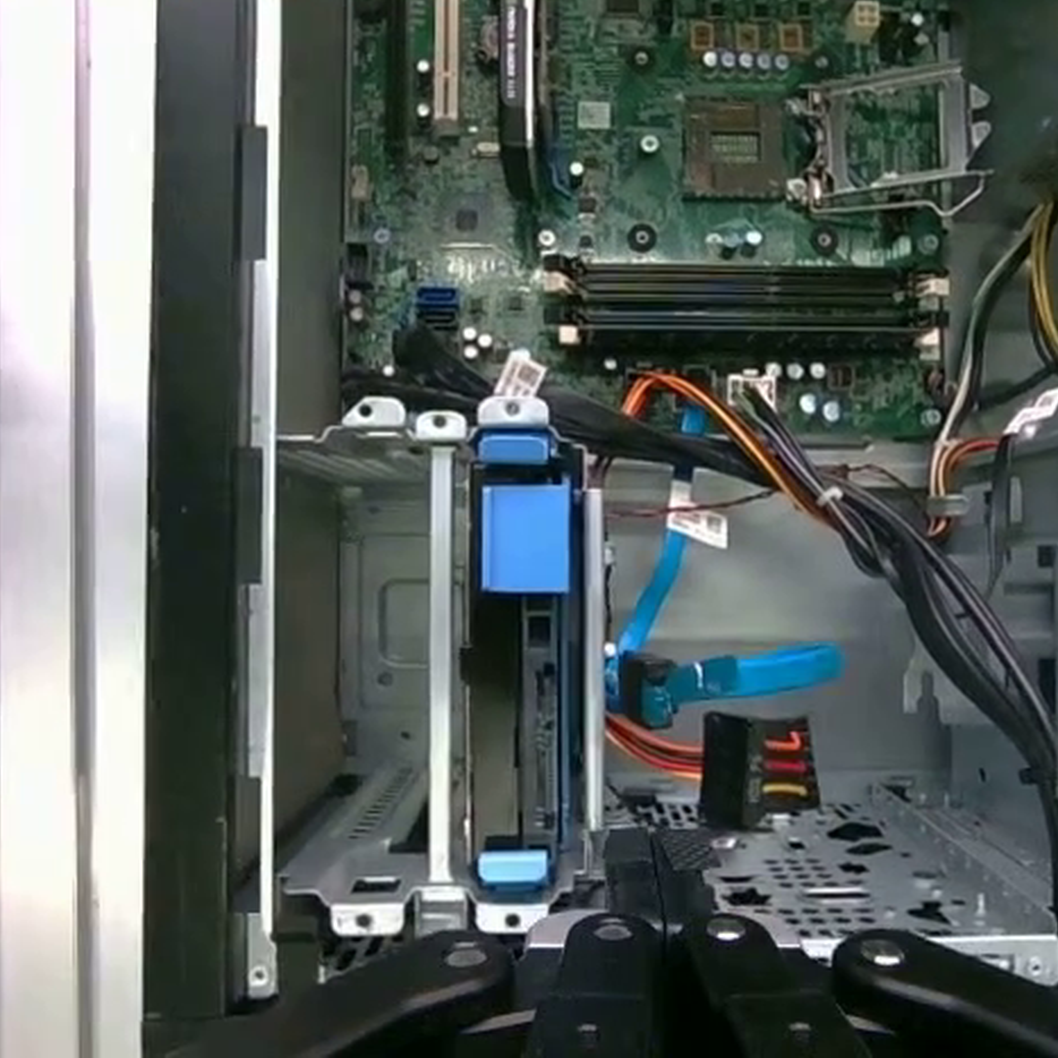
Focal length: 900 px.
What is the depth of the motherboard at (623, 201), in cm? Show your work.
True size ≈ 23.9 cm
Opposite edges: (348, 196), (946, 207)
Size in the image = √((946 − 348)² + (207 − 196)²) = 598 px
Depth = focal length × true size ÷ size in the image = 900 × 23.9 ÷ 598 = 36.0 cm
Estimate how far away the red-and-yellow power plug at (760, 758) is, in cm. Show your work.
True size ≈ 2.3 cm
Opposite edges: (757, 827), (763, 719)
Size in the image = √((763 − 757)² + (827 − 719)²) = 108 px
Depth = focal length × true size ÷ size in the image = 900 × 2.3 ÷ 108 = 19.2 cm
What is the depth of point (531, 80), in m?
0.295
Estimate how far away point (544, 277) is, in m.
0.363
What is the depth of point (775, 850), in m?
0.307
